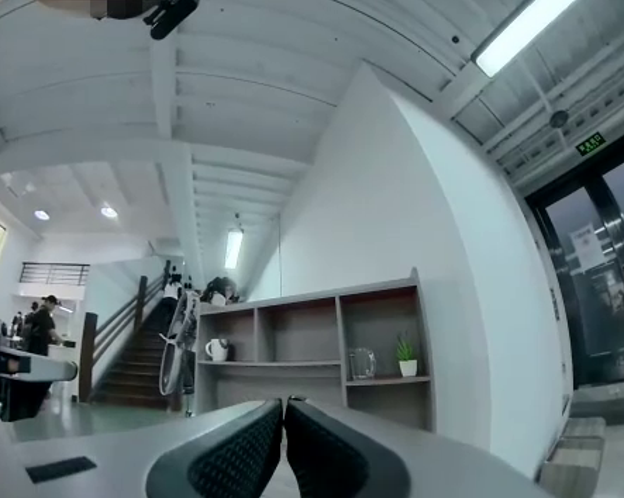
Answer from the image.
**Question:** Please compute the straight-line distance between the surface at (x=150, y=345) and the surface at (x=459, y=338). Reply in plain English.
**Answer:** Going straight from the surface at (x=150, y=345) to the surface at (x=459, y=338) covers 4.19 m.

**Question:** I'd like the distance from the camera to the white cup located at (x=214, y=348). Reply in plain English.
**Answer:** The estimated depth of the white cup located at (x=214, y=348) from the camera is 0.77 m.

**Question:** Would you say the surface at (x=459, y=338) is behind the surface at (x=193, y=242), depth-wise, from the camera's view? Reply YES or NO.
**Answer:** NO

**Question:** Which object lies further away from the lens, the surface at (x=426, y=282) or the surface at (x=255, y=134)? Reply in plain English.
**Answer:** Of the surface at (x=426, y=282) and the surface at (x=255, y=134), the more distant from the viewpoint is the surface at (x=255, y=134).

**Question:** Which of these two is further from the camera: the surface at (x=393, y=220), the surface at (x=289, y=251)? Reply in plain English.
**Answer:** Between the surface at (x=393, y=220) and the surface at (x=289, y=251), the greater distance from the camera belongs to the surface at (x=289, y=251).

